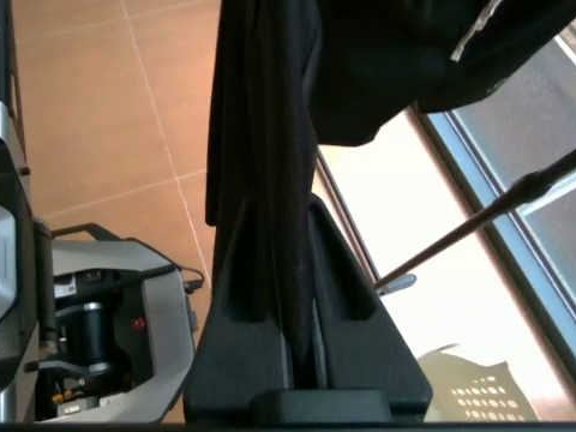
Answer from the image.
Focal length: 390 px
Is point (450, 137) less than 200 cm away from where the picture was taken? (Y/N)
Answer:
Y.
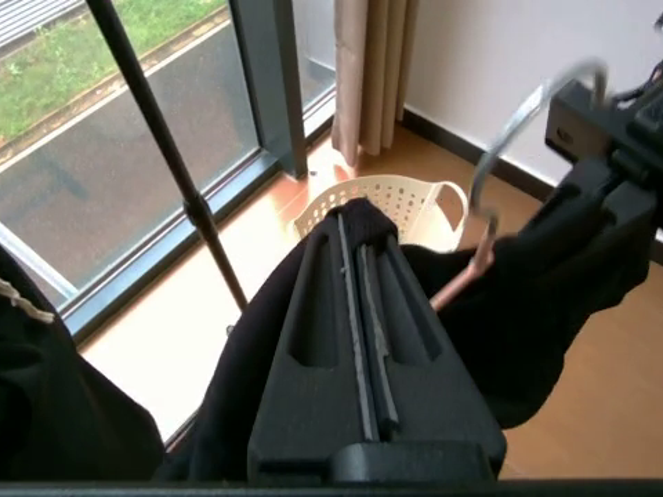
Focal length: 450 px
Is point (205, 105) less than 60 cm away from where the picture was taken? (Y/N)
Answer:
N.
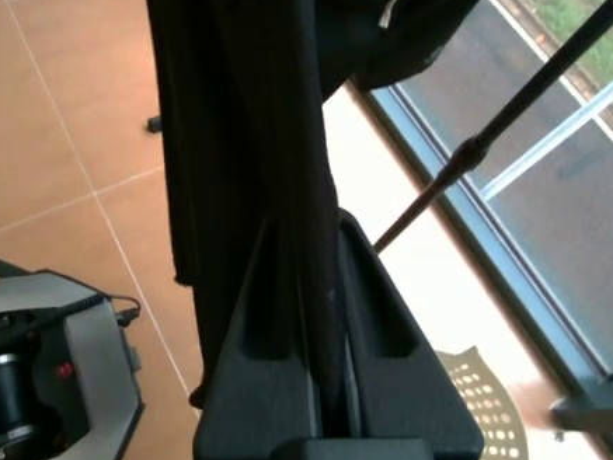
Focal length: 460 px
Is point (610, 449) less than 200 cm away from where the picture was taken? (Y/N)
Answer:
Y.
